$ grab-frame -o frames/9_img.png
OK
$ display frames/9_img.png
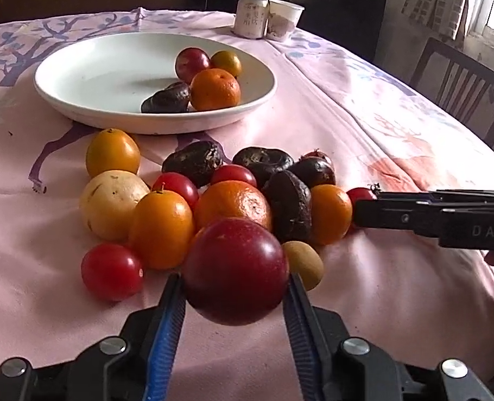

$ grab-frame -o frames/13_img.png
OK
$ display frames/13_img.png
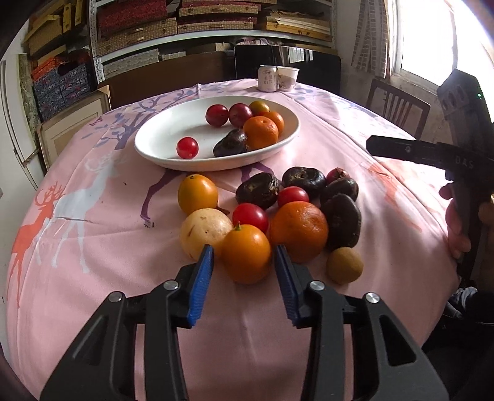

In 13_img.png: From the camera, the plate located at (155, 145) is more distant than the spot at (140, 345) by 17 cm.
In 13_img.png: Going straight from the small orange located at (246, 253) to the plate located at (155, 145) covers 24 cm.
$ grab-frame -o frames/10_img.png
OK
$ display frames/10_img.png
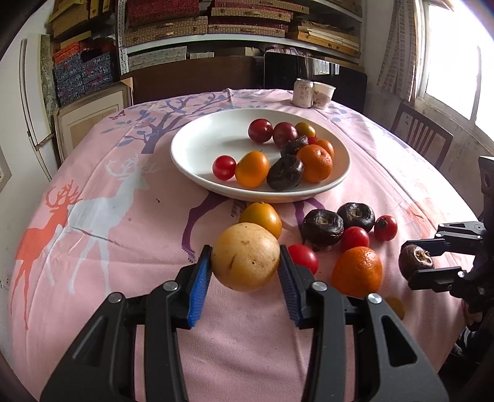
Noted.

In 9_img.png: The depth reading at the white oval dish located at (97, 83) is 33 cm.
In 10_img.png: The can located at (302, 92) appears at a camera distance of 49 cm.
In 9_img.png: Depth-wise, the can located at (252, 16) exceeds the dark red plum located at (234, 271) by 50 cm.
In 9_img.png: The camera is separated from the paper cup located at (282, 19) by 61 cm.
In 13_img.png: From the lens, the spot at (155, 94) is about 100 cm away.
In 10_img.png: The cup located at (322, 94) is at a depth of 49 cm.
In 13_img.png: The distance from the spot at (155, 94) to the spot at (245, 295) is 131 cm.
